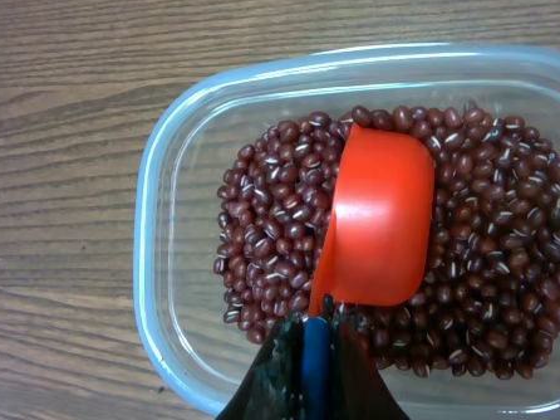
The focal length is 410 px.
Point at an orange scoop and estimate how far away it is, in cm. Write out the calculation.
Pixel: (369, 273)
Edge pixels: (362, 303), (399, 135)
Size in pixels = sqrt((399 - 362)^2 + (303 - 135)^2) = 172 px
True size ≈ 5.7 cm
Depth = focal length * true size / size in pixels = 410 * 5.7 / 172 = 13.6 cm
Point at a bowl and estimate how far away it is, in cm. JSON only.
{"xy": [531, 82], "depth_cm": 11.9}
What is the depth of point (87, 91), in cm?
23.9
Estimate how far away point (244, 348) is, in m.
0.204
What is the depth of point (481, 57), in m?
0.118
